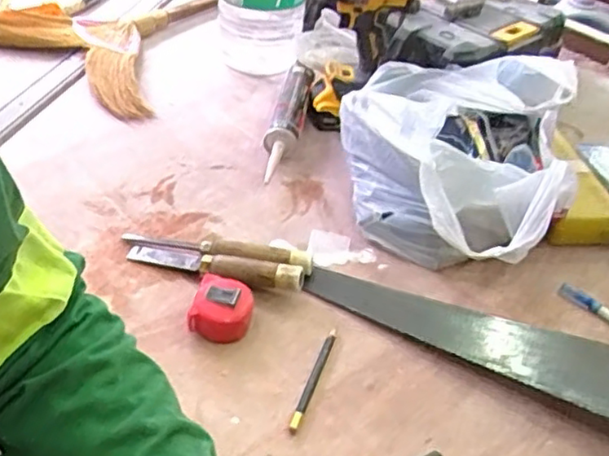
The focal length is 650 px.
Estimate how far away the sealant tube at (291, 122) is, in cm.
98.7
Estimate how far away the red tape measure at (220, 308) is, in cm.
68.7
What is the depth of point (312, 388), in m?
0.638
